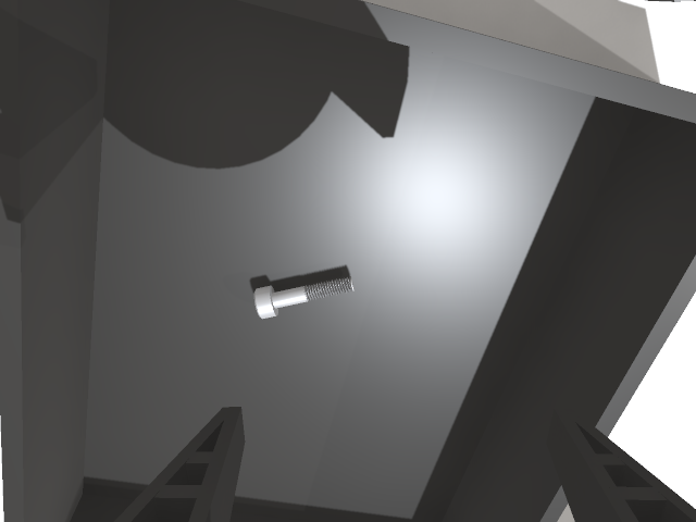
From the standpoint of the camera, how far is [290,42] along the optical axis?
6.61 inches

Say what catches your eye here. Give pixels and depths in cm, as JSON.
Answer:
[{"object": "bin", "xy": [312, 181], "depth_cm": 18.8}, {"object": "bolt", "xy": [296, 295], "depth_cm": 19.8}]

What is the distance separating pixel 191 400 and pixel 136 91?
4.90 inches

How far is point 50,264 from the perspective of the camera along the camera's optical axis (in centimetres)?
15.6

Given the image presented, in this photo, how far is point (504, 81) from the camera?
0.176 m

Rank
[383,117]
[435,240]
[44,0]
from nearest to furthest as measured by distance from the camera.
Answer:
[44,0], [383,117], [435,240]

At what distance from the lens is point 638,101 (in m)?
0.126

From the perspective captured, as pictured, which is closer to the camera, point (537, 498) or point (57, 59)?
point (57, 59)

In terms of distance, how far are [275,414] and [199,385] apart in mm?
35

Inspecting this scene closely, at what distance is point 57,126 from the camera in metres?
0.141

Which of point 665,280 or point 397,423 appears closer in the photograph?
point 665,280

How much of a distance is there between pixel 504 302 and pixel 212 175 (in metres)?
0.120

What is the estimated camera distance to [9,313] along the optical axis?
0.467ft

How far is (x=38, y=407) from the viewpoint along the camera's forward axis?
0.169 metres

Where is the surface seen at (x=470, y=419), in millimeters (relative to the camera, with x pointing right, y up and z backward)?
(54, -69, -240)

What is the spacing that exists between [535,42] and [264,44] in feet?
0.281

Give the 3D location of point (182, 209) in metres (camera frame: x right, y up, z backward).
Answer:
(-0.058, 0.018, -0.190)

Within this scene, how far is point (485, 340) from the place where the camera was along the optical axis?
0.222m
